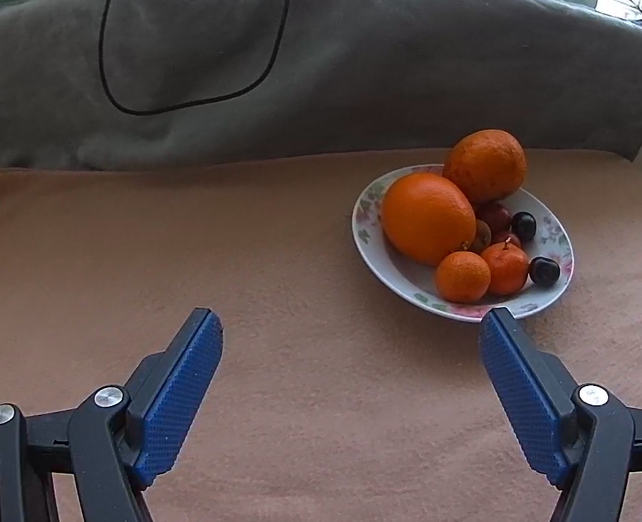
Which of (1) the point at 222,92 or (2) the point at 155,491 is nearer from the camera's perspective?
(2) the point at 155,491

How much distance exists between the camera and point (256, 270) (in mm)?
306

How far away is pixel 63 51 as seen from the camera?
28.1 centimetres

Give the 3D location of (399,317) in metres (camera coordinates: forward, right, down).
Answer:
(0.278, 0.054, 0.040)

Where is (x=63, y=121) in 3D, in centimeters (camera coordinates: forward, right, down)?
(33.2, -26.1, -12.8)

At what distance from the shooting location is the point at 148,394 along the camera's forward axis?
0.264ft

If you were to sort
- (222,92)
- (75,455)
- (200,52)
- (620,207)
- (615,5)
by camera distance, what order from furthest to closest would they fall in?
(615,5) → (620,207) → (222,92) → (200,52) → (75,455)

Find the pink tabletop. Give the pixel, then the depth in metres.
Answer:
(160, 262), 0.305 metres

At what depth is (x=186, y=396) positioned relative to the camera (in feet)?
0.309

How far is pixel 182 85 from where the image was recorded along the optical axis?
0.315 metres

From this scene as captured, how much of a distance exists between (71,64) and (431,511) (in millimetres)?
433

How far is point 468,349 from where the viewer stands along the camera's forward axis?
0.258m

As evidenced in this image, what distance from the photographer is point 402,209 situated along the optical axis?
27.6 cm

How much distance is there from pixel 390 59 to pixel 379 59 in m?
0.011

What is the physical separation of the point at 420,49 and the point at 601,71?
0.766 feet

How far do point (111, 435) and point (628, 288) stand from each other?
380 millimetres

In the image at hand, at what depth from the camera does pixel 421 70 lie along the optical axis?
0.328 metres

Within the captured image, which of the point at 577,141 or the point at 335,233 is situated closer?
the point at 335,233
